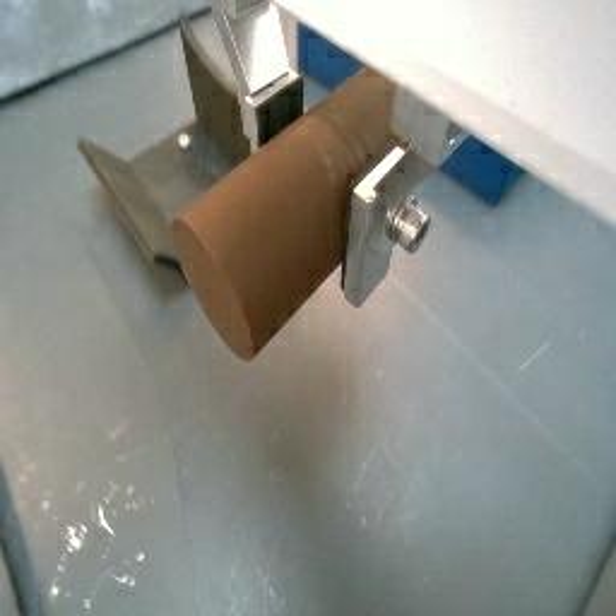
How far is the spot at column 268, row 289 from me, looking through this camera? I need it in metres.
Estimated at 0.10 m.
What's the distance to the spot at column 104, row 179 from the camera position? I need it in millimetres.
260 mm from the camera.
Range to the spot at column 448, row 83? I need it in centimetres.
The camera is 7 cm from the spot at column 448, row 83.
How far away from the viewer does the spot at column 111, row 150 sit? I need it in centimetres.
The depth is 33 cm.
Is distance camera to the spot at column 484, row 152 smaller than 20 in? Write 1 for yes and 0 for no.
1
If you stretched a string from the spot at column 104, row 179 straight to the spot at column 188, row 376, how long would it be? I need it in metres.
About 0.12 m, straight-line.
